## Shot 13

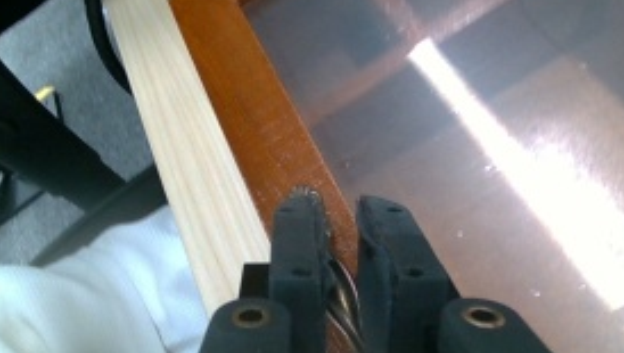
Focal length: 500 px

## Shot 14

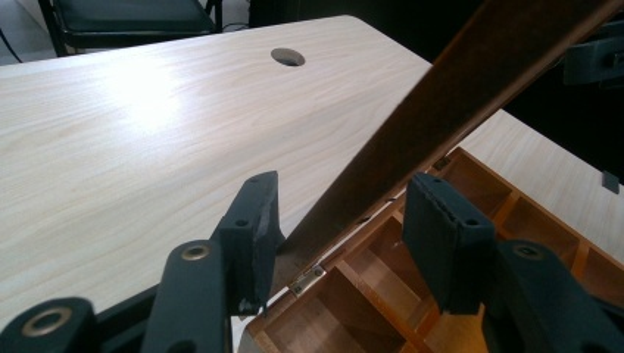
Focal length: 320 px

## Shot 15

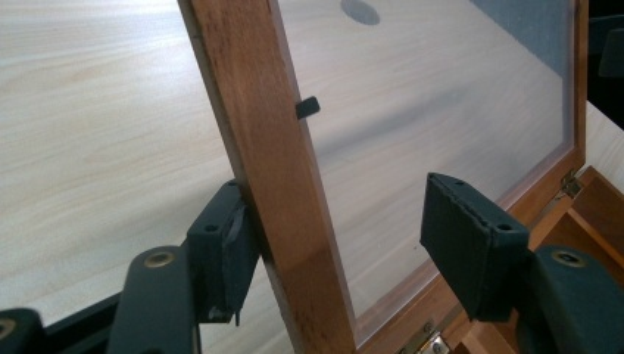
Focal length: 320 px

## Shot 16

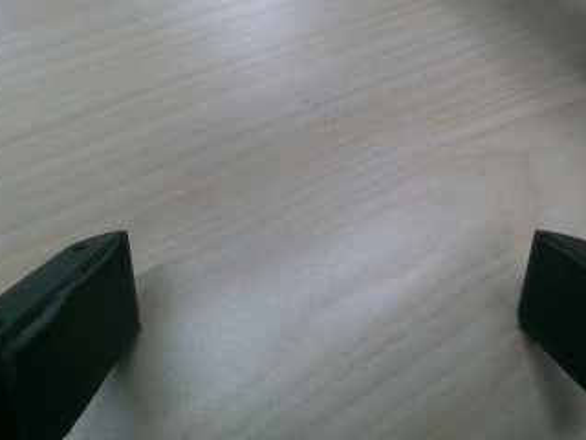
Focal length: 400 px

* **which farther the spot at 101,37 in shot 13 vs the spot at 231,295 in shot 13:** the spot at 101,37 in shot 13
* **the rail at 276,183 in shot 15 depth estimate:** 7.7 cm
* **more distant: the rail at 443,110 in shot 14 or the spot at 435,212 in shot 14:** the spot at 435,212 in shot 14
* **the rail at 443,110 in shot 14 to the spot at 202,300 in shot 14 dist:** 4.9 cm
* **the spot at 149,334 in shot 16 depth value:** 9.4 cm
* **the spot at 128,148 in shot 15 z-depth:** 18.4 cm
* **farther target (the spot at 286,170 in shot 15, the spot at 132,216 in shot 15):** the spot at 132,216 in shot 15
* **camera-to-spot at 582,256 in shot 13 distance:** 16.6 cm
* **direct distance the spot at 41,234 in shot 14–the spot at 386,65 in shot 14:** 47.9 cm
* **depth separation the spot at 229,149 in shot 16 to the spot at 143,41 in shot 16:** 2.1 cm
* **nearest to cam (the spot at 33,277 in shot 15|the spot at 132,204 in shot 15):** the spot at 33,277 in shot 15
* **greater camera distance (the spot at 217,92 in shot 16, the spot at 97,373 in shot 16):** the spot at 217,92 in shot 16
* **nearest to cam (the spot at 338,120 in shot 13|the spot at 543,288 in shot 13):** the spot at 543,288 in shot 13
